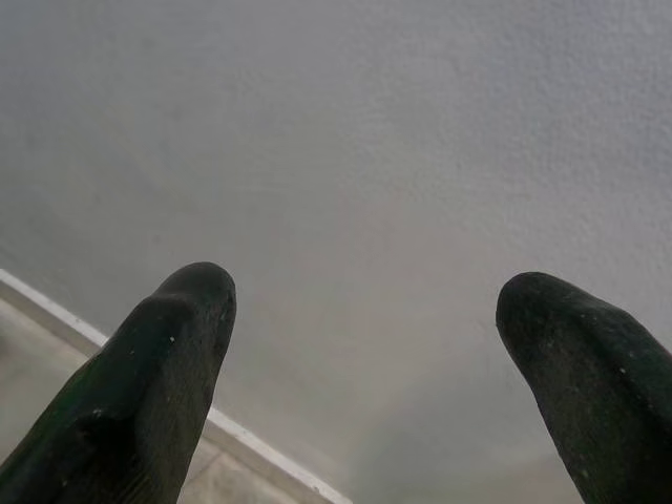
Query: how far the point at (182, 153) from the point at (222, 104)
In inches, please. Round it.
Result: approx. 3 inches
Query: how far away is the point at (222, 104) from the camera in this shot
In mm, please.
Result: approx. 329 millimeters
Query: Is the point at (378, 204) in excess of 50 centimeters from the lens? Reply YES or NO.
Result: NO
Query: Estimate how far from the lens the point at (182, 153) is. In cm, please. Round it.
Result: approx. 38 centimeters
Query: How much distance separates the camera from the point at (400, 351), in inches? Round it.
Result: approx. 16 inches
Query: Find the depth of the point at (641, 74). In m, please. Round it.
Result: approx. 0.21 meters
